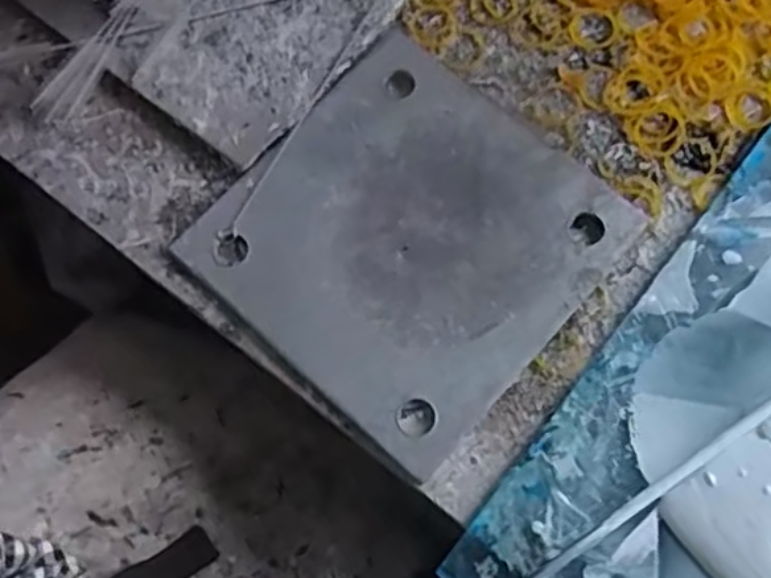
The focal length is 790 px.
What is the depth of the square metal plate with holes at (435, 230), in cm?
44.5
